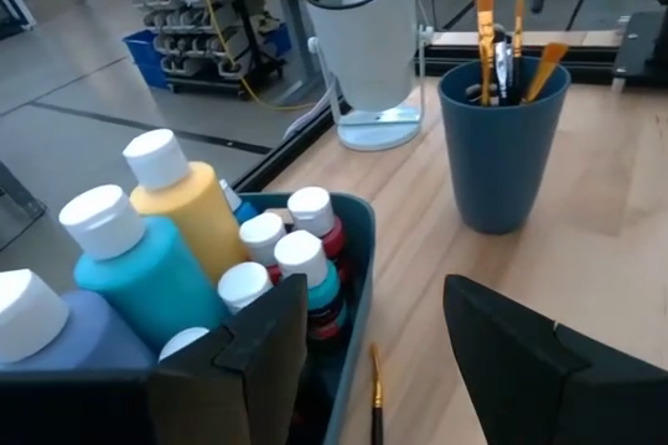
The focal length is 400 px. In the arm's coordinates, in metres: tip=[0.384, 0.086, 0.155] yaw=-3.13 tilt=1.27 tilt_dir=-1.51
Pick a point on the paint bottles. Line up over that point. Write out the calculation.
Paint bottles: at (177, 267)
Spot straight below the gripper: below the image
Gap right in the image ≈ -0.095 m
Gap up in the image ≈ 0.064 m
Image right, in the arm's axes = (cos(yaw), sin(yaw)) = (cos(-3.13), sin(-3.13)) = (-1.000, -0.012)
Image up, in the arm's axes = (-sin(yaw), cos(yaw)) = (0.012, -1.000)
Move = gap right × image right + gap up × image up = -0.095 × (-1.000, -0.012) + 0.064 × (0.012, -1.000) = (0.096, -0.063) m
New position = tip + move = (0.384, 0.086) + (0.096, -0.063) = (0.480, 0.023) m
Length of the move = √(0.096² + (-0.063)²) = 0.115 m
Lined up before moving (within 0.02 m)? 0.115 ≥ 0.02, so no
